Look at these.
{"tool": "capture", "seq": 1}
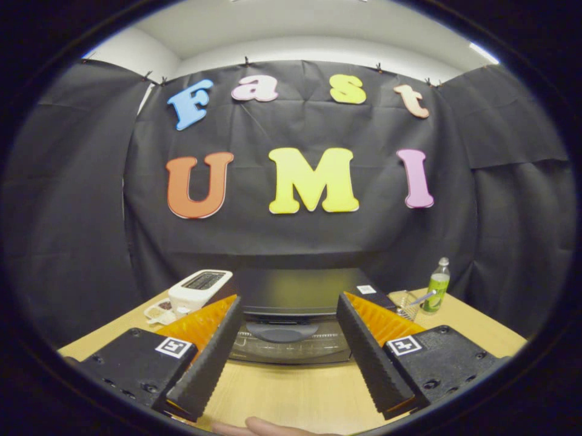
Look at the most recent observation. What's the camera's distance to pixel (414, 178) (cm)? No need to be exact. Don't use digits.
Seventy-two centimetres.
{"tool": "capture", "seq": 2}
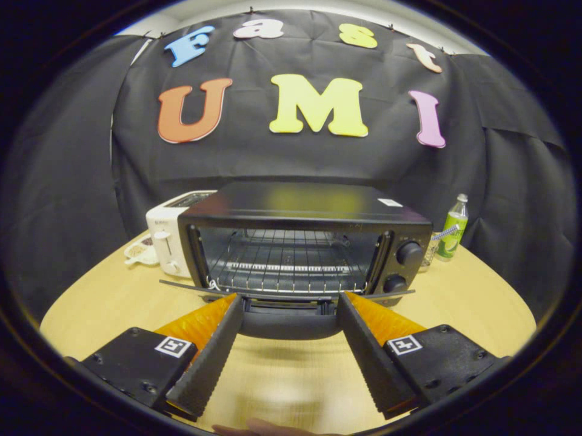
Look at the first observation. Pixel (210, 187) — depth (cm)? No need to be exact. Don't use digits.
Seventy-six centimetres.
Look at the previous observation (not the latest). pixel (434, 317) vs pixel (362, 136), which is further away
Pixel (362, 136).
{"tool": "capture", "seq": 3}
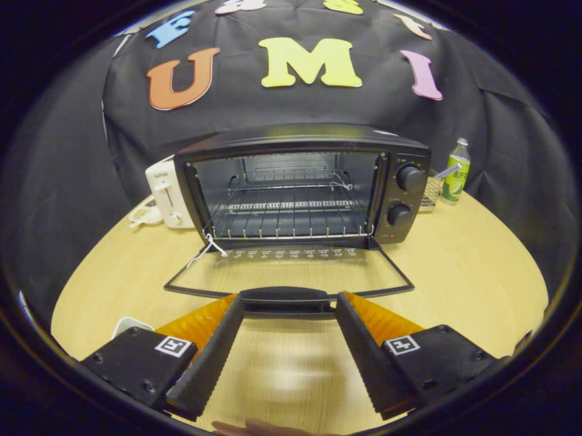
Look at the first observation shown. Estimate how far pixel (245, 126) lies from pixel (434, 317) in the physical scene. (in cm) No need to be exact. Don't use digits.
One hundred ten centimetres.
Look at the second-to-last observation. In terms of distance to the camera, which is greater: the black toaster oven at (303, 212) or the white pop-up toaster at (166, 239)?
The white pop-up toaster.
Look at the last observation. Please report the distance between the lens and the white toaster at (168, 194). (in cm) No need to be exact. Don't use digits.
Thirty-one centimetres.
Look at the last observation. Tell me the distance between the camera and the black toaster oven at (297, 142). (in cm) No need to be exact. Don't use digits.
Nineteen centimetres.
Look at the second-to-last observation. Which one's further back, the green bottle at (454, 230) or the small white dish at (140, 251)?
The small white dish.
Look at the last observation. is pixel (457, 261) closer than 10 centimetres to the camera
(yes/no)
No.
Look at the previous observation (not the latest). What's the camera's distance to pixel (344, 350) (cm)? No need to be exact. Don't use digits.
Nineteen centimetres.
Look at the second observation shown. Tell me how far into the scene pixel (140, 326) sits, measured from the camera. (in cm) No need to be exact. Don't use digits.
Nineteen centimetres.
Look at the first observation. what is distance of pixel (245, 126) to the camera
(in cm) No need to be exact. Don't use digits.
Eighty centimetres.
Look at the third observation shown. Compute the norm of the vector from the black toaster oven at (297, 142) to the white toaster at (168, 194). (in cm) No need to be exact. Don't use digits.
Twenty-six centimetres.
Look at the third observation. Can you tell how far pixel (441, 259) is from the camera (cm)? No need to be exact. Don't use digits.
Twenty-four centimetres.
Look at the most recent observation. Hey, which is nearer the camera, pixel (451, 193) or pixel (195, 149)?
Pixel (195, 149).
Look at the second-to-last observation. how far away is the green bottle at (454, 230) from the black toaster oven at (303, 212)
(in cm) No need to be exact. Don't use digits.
Thirty-two centimetres.
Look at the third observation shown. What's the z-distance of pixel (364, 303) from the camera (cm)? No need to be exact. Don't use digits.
Twelve centimetres.
